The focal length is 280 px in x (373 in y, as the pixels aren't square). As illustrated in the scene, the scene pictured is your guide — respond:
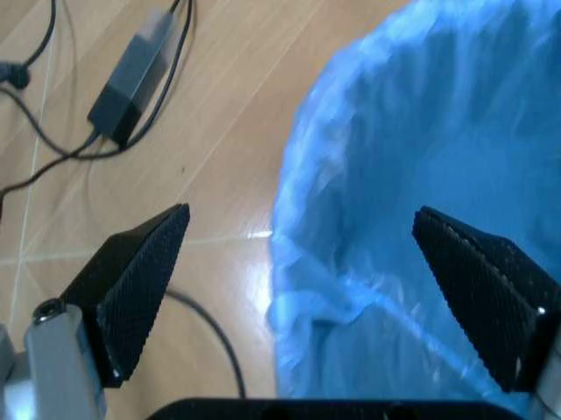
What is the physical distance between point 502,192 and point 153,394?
401 mm

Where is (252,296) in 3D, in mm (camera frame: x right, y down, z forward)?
(-37, 84, 366)

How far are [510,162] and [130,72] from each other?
0.47 m

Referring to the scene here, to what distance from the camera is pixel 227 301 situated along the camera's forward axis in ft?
1.21

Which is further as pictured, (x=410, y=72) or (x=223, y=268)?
(x=223, y=268)

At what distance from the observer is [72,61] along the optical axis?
1.569 feet

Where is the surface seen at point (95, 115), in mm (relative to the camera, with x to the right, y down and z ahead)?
(-276, -104, 418)

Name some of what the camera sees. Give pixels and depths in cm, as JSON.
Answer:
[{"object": "power brick", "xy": [131, 83], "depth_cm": 42.5}, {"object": "trash bin", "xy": [421, 175], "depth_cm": 22.9}]

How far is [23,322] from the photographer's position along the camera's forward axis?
389 millimetres

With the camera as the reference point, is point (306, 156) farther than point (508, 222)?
No

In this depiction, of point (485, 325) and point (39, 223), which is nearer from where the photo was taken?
point (485, 325)

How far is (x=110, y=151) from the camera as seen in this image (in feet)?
1.42

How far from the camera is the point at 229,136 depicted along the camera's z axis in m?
0.42

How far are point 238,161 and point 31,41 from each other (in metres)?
0.41

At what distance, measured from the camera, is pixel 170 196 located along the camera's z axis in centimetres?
40.8

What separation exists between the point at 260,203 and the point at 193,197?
9.8 centimetres

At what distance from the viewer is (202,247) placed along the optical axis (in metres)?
0.39

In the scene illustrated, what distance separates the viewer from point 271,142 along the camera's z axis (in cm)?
40.7
